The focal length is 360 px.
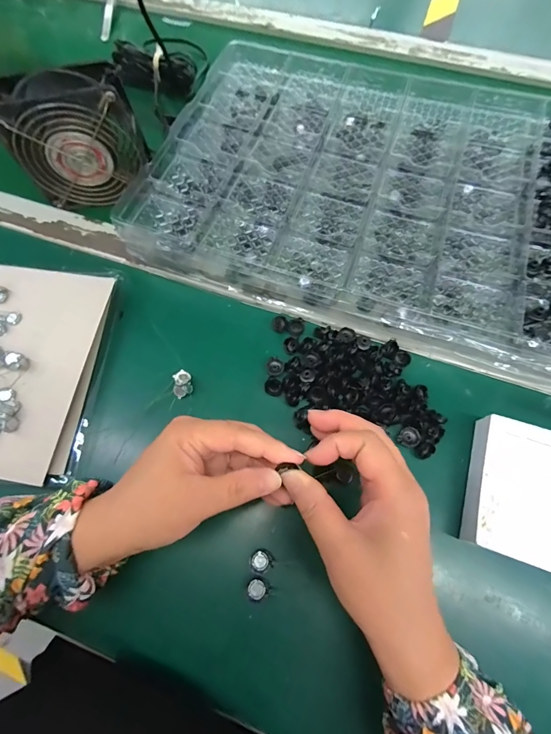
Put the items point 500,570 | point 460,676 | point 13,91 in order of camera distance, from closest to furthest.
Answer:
point 460,676 < point 500,570 < point 13,91

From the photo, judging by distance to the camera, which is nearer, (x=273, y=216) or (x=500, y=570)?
(x=500, y=570)

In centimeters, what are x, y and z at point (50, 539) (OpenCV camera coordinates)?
(-12.7, 9.7, 20.1)

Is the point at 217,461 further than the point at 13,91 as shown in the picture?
No

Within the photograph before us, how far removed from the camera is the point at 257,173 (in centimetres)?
37.3

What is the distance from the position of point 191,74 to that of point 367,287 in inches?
16.15

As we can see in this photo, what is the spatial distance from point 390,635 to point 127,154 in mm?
450

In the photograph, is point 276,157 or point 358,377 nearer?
point 358,377

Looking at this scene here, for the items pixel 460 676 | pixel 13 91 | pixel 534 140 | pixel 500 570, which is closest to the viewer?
pixel 460 676

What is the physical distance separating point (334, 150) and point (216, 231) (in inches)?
6.67

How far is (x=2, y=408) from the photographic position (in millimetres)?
295

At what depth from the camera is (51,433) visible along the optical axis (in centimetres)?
28.8

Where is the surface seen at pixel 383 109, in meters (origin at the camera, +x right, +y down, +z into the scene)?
(0.123, -0.295, 0.407)

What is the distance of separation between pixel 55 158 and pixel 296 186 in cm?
24.3

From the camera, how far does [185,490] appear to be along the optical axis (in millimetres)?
205

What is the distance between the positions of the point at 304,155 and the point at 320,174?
3.7cm

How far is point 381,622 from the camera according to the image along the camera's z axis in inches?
7.08

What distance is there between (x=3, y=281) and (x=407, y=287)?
15.06 inches

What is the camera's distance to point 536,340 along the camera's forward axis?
0.289 metres

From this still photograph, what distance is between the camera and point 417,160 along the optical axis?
1.264 ft

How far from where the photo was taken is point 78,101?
12.37 inches

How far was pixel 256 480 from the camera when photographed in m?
0.207

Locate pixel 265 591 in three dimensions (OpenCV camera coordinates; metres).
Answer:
(-0.007, 0.162, 0.256)
